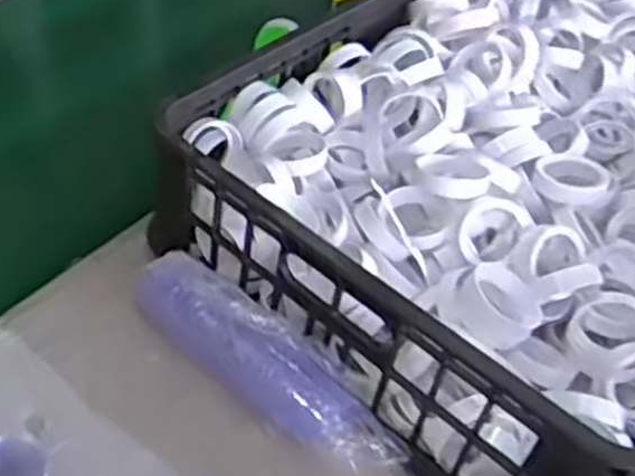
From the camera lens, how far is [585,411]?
57.5cm

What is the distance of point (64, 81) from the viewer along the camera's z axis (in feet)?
4.006

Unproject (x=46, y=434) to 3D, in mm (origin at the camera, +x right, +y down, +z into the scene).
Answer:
(-189, 137, 569)

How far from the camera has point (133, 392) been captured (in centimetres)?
60.6

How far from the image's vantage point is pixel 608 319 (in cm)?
66.0

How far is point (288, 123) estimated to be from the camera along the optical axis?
0.711 meters

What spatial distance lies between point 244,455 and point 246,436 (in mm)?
14

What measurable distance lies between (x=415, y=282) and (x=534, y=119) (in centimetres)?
19.7

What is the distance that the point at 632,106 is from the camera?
2.618 feet

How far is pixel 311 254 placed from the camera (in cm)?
56.2

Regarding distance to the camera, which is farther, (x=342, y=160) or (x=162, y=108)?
(x=342, y=160)

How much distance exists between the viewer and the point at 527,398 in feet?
1.637

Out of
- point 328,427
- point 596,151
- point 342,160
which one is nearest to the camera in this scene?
point 328,427

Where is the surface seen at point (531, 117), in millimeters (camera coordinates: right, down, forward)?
(164, -99, 739)

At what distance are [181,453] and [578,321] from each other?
0.300m

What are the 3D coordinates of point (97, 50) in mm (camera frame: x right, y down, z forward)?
(-329, -280, 1212)

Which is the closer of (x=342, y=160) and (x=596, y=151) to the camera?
(x=342, y=160)

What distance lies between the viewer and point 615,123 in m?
0.801

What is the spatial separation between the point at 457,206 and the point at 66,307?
0.302 m

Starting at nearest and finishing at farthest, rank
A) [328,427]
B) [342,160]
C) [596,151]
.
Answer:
[328,427] → [342,160] → [596,151]

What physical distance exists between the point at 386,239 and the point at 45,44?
29.89 inches

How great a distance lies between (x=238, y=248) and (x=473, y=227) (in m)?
0.169
